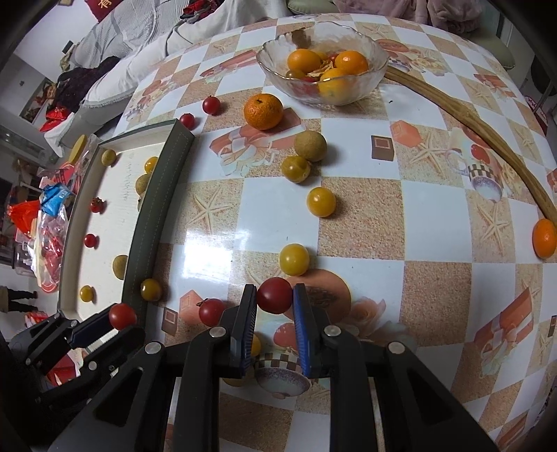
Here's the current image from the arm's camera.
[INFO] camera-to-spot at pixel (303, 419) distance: 12.4 cm
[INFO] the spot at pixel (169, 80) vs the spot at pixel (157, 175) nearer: the spot at pixel (157, 175)
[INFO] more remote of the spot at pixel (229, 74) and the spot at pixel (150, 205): the spot at pixel (229, 74)
